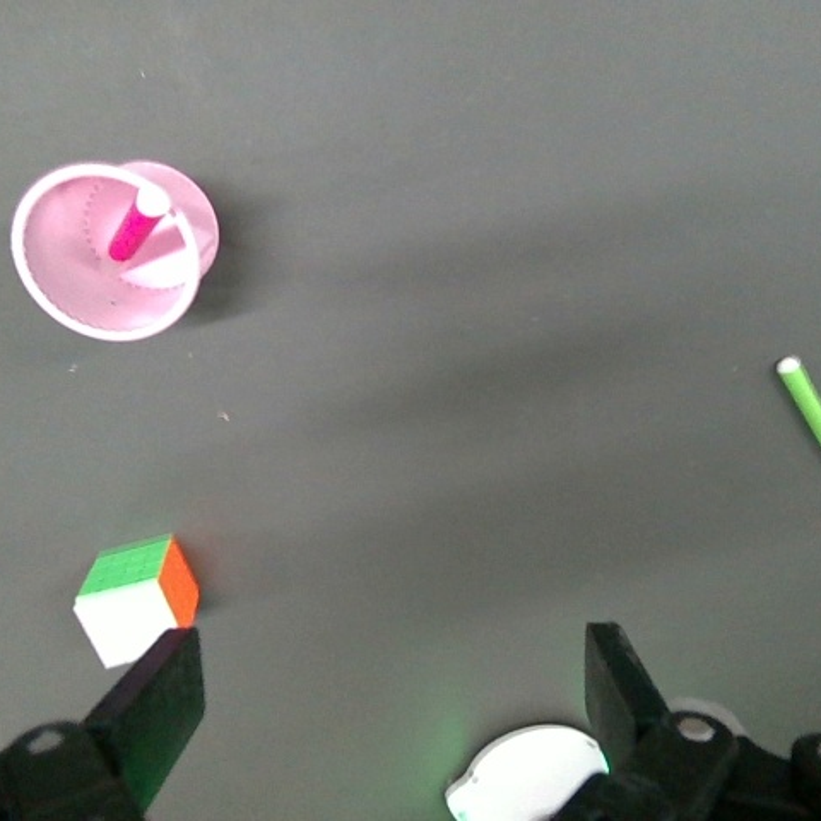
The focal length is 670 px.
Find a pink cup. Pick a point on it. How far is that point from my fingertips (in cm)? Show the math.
Where the fingertips would meet: at (396, 668), depth ≈ 16.4 cm
Pink cup: at (69, 214), depth ≈ 36.9 cm
Ahead = object depth − fingertip depth = 36.9 − 16.4 = 20.5 cm
Right of the fingertips ≈ -19.6 cm
Down from the fingertips ≈ -17.6 cm
Straight-line distance = √(ahead² + right² + down²) = √(20.5² + (-19.6)² + (-17.6)²) = 33.4 cm
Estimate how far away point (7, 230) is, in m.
0.414
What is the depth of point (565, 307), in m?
0.490
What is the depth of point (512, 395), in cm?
51.3
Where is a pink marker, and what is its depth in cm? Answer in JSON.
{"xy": [149, 206], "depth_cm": 32.7}
